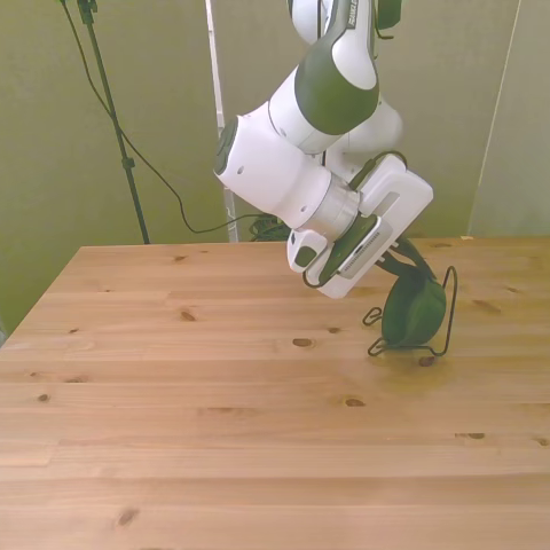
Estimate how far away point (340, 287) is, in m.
0.626
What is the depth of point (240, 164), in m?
0.499
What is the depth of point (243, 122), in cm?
50.5
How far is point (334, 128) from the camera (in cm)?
50.7
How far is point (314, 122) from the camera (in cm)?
50.4
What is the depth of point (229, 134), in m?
0.501
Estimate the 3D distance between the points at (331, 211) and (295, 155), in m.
0.078
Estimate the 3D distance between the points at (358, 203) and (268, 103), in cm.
16.5
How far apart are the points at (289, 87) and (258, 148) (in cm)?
8.0
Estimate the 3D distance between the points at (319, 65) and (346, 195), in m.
0.147
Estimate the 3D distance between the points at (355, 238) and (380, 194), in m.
0.068
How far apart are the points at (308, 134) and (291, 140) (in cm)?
2.7
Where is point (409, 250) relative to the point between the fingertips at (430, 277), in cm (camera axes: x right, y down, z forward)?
-4.1, -3.7, -4.1
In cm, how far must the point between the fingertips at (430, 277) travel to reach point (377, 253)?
10.4
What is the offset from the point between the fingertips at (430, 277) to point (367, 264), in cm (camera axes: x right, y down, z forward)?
-9.8, -1.9, -4.0
